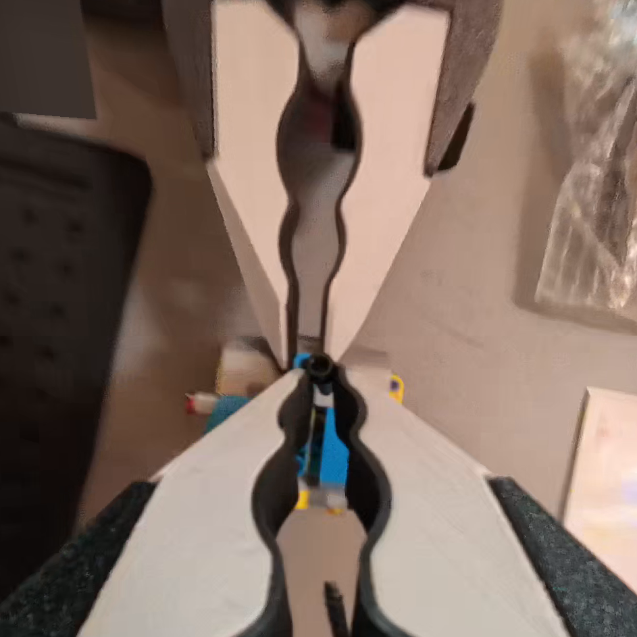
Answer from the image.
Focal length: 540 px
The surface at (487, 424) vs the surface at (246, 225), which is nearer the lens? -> The surface at (246, 225)
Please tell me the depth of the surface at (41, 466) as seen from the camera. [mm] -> 270 millimetres
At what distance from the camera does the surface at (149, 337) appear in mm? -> 298 millimetres
